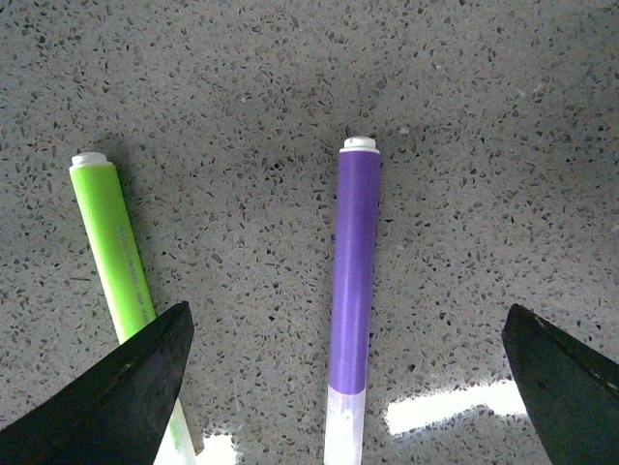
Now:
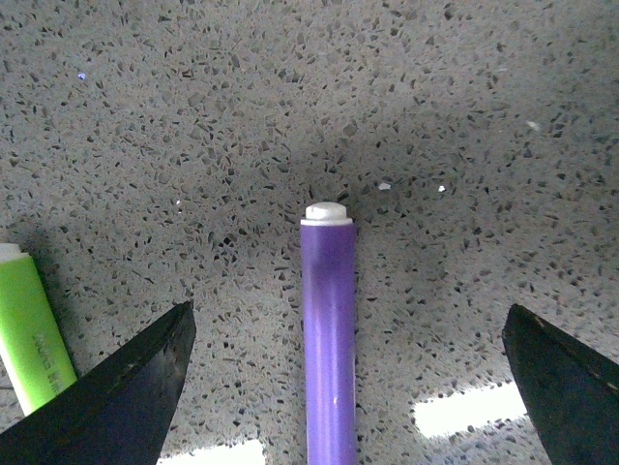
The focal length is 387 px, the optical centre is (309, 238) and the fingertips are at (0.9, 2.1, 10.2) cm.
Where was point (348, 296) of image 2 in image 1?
[372, 214]
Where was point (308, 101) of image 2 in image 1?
[350, 59]
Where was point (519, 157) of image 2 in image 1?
[509, 116]
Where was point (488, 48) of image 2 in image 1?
[490, 30]
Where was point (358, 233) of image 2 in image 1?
[381, 167]
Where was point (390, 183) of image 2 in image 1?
[409, 129]
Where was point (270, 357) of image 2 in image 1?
[303, 264]
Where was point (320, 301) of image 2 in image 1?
[351, 218]
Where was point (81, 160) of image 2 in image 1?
[162, 91]
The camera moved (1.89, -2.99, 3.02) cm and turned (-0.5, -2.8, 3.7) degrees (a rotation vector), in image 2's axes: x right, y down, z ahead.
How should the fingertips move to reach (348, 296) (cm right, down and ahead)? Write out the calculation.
Match in image 1: (372, 214)
Lens distortion: small
Without the rotation = (372, 214) rotated by (0.5, 2.8, -3.7) degrees = (390, 206)
Disparity in y = 206 - 296 = -90 px
Pixels from centre = 206 - 238 = -32 px
Depth = (focal length * move down - pixels from centre * move ahead) / disparity = (387 * (-2.99) - (-32) * 3.02) / (-90) = (-1157.13 - (-96.64)) / (-90) = -1060.49 / (-90) = 11.8 cm
Right of the camera = (x - centre x) * depth / focal length = (348 - 309) * 11.8 / 387 = 1.2 cm
Down from the camera = (y - centre y) * depth / focal length = (296 - 238) * 11.8 / 387 = 1.8 cm
From the fingertips = (right, down, depth) - fingertips = (1.2, 1.8, 11.8) - (0.9, 2.1, 10.2) = (0.3, -0.3, 1.6) cm
Between the fingers? no
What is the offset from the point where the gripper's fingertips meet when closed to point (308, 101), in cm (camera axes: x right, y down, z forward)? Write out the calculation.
Match in image 1: (350, 59)
Lens distortion: small
Without the rotation = (350, 59) rotated by (0.5, 2.8, -3.7) degrees = (358, 51)
Disparity in x = 358 - 308 = 50 px
Pixels from centre = 358 - 309 = 49 px
Depth = (focal length * move right - pixels from centre * move ahead) / disparity = (387 * 1.89 - 49 * 3.02) / 50 = (731.43 - 147.98) / 50 = 583.45 / 50 = 11.7 cm
Right of the camera = (x - centre x) * depth / focal length = (308 - 309) * 11.7 / 387 = 0.0 cm
Down from the camera = (y - centre y) * depth / focal length = (101 - 238) * 11.7 / 387 = -4.1 cm
From the fingertips = (right, down, depth) - fingertips = (0.0, -4.1, 11.7) - (0.9, 2.1, 10.2) = (-0.9, -6.2, 1.5) cm
Between the fingers? no
